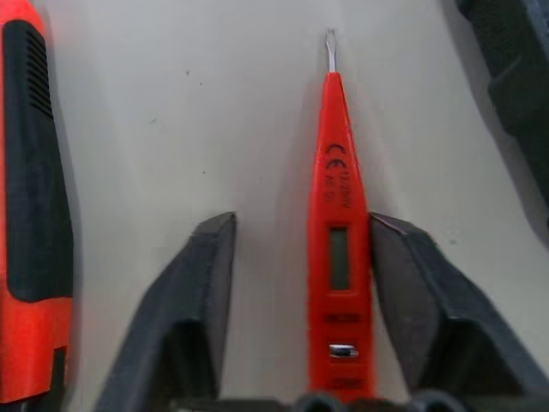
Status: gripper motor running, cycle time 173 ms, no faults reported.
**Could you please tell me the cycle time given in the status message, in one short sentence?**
The cycle time is 173 ms.

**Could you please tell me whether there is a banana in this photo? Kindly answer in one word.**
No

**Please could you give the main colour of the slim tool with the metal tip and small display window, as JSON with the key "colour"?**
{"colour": "red"}

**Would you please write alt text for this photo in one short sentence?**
A slim red tester with a metal tip lies on a pale surface between dark gripper jaws.

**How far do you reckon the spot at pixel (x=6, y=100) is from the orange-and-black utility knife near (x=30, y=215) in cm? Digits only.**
3.6

